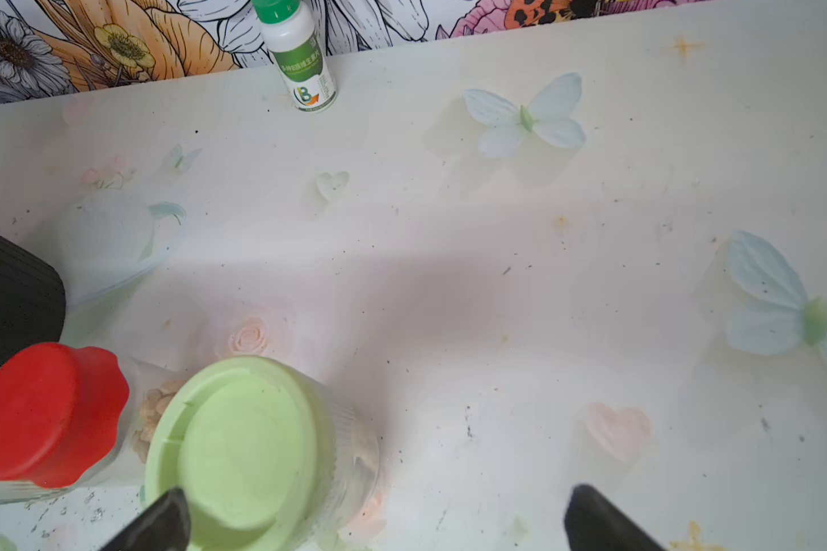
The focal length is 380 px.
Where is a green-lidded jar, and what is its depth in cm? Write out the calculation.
Position in the image: (286, 21)
Edge pixels: (270, 51), (316, 36)
Size in the image = √((316 - 270)² + (51 - 36)²) = 48 px
True size ≈ 4.5 cm
Distance from the camera = focal length × true size / size in the image = 380 × 4.5 / 48 = 35.6 cm
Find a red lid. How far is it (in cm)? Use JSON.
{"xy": [44, 425], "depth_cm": 18.9}
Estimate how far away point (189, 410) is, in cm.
16.7
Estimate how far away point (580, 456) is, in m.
0.244
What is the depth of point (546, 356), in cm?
27.0
